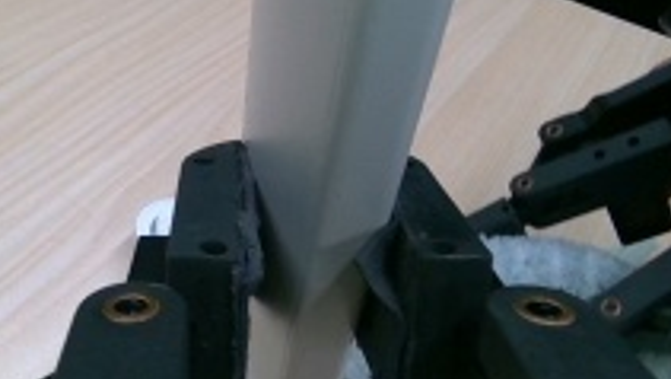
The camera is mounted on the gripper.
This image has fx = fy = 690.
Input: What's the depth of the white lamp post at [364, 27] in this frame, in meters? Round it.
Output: 0.07 m
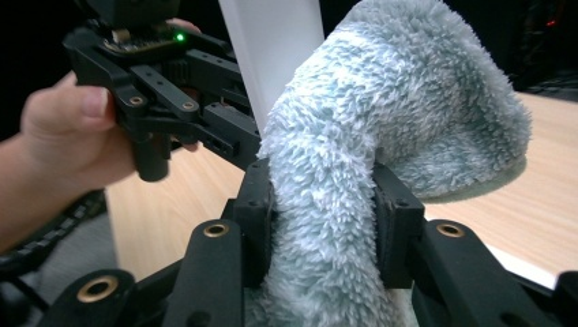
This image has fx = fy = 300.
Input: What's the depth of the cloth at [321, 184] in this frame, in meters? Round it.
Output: 0.08 m
